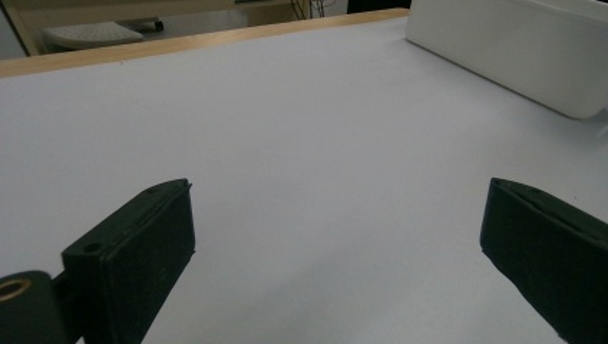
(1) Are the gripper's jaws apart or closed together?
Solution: Apart
(2) closer to camera: pixel (x=386, y=268) or pixel (x=254, y=103)?
Solution: Pixel (x=386, y=268)
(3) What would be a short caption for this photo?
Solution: Gripper over a mostly bare white table
(4) Need the farther of pixel (x=397, y=198) and pixel (x=221, y=73) from the camera.
Solution: Pixel (x=221, y=73)
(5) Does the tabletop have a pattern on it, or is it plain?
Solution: The tabletop is plain, with no obvious pattern.
(6) Depth of the bin at (x=516, y=49) from the viewer in centimeters?
Solution: 35.2 cm
